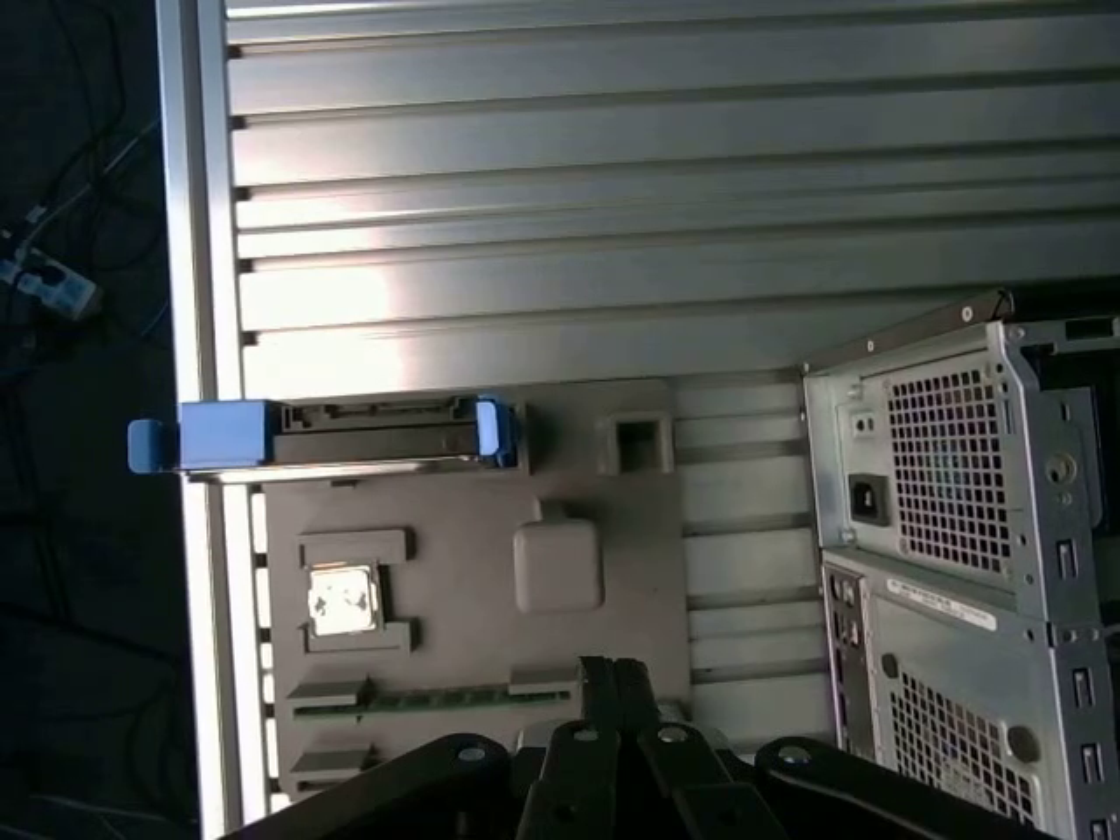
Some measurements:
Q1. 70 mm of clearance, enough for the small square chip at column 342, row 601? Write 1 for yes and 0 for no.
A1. 1

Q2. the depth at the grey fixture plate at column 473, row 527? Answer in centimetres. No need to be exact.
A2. 36 cm

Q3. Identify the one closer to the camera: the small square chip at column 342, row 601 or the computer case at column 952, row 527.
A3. the computer case

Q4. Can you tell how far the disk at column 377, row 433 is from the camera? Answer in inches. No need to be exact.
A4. 9 in

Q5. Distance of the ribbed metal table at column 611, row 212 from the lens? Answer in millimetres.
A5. 378 mm

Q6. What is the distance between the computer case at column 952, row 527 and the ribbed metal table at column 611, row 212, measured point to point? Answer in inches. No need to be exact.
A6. 9 in

